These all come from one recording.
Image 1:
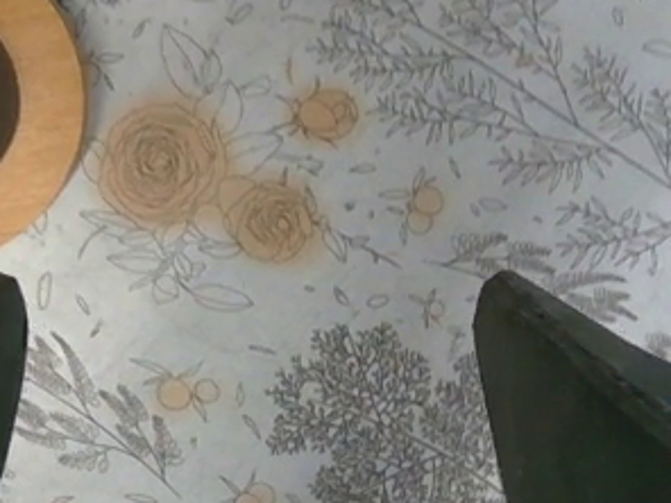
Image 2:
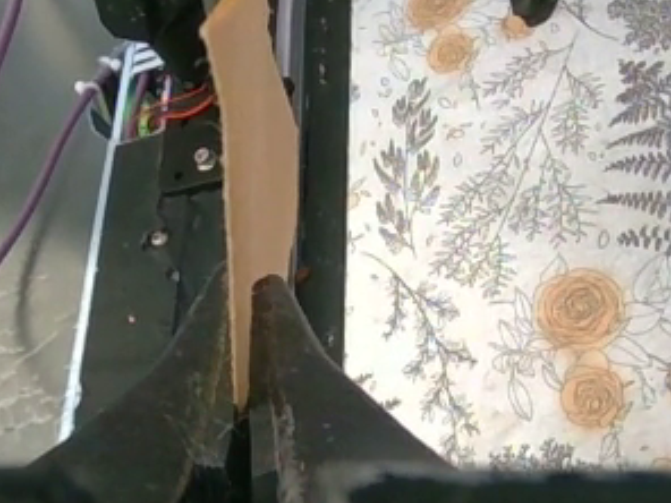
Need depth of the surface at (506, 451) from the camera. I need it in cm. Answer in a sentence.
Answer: The camera is 43.8 cm from the surface at (506, 451).
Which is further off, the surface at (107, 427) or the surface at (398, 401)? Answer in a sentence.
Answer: The surface at (398, 401) is more distant.
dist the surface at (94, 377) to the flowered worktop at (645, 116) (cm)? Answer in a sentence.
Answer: I'd say 32.0 cm.
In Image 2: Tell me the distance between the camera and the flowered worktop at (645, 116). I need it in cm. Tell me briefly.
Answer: 48.7 cm or so.
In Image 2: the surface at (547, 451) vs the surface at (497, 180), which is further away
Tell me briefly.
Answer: the surface at (497, 180)
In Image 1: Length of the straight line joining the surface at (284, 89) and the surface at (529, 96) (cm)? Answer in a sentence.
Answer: It's about 8.2 cm.
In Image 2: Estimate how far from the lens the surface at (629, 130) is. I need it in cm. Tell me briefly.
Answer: Roughly 48.6 cm from the viewpoint.
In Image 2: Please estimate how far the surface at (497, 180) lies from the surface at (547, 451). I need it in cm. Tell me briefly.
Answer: Roughly 14.1 cm.
